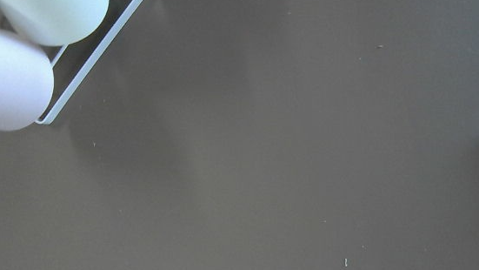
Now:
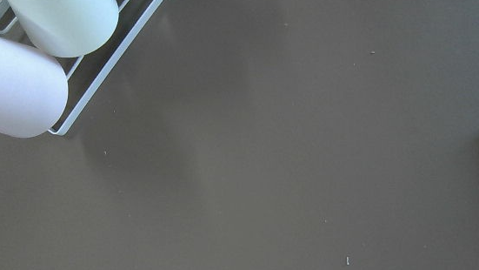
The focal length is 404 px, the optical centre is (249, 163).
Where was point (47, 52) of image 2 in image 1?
[29, 39]
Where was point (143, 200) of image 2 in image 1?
[134, 195]
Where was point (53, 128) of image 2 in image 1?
[38, 117]
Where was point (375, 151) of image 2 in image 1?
[377, 150]
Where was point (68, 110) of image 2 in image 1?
[54, 98]
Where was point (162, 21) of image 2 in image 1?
[156, 4]
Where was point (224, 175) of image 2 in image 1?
[219, 171]
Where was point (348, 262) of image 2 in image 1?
[346, 264]
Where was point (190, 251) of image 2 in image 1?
[182, 249]
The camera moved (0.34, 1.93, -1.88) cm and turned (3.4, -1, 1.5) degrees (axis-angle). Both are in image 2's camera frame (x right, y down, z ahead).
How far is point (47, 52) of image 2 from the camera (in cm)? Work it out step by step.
Same point in image 1: (29, 39)
Lens distortion: small
Corrected for the turn = (29, 39) rotated by (-3.4, 1, -1.5) degrees = (39, 71)
Parallax in y = 71 − 52 = 19 px
Pixels from centre = 71 − 163 = -92 px
Depth = (focal length × move down − pixels from centre × move ahead) / parallax = (404 × 1.93 − (-92) × (-1.88)) / 19 = (779.72 − 172.96) / 19 = 606.76 / 19 = 31.9 cm
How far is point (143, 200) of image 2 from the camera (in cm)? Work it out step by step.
Same point in image 1: (134, 195)
Lens distortion: small
Corrected for the turn = (134, 195) rotated by (-3.4, 1, -1.5) degrees = (142, 222)
Parallax in y = 222 − 200 = 22 px
Pixels from centre = 222 − 163 = 59 px
Depth = (focal length × move down − pixels from centre × move ahead) / parallax = (404 × 1.93 − 59 × (-1.88)) / 22 = (779.72 − (-110.92)) / 22 = 890.64 / 22 = 40.5 cm
